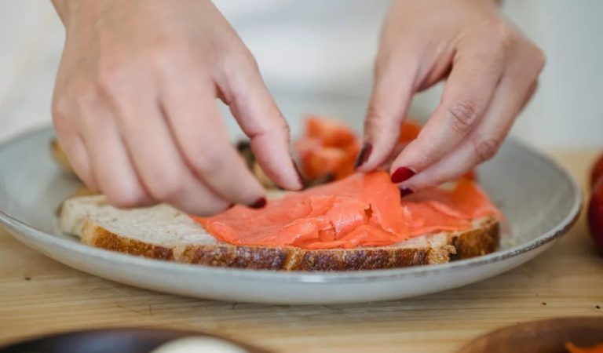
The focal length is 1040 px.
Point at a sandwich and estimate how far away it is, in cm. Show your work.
Pixel: (302, 224)
Edges: (60, 231), (500, 218)
Span in the image = √((500 − 60)² + (231 − 218)²) = 440 px
Actual span ≈ 21.0 cm
Depth = focal length × actual span ÷ span in the image = 1040 × 21.0 ÷ 440 = 49.6 cm
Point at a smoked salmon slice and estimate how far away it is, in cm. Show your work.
Pixel: (352, 216)
Edges: (197, 220), (491, 204)
Span in the image = √((491 − 197)² + (220 − 204)²) = 294 px
Actual span ≈ 14.2 cm
Depth = focal length × actual span ÷ span in the image = 1040 × 14.2 ÷ 294 = 50.2 cm
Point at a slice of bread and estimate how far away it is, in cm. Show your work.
Pixel: (211, 252)
Edges: (60, 230), (491, 252)
Span in the image = √((491 − 60)² + (252 − 230)²) = 432 px
Actual span ≈ 20.4 cm
Depth = focal length × actual span ÷ span in the image = 1040 × 20.4 ÷ 432 = 49.1 cm
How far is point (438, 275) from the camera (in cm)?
43.8
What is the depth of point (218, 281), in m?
0.425
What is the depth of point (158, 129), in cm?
41.3
